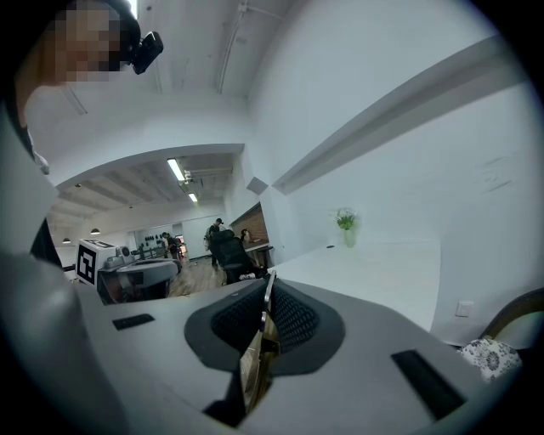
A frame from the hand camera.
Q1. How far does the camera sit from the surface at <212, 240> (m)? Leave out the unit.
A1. 1.64

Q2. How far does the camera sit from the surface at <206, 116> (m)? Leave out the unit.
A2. 1.41

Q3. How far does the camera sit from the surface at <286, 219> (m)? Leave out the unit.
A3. 1.55

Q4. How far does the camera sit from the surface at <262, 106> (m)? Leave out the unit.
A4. 1.31

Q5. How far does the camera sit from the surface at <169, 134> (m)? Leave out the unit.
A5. 1.20

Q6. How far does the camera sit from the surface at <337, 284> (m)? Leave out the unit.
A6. 0.46

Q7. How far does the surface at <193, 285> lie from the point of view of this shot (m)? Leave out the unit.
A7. 2.66

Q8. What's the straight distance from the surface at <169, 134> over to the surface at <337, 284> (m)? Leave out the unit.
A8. 2.18

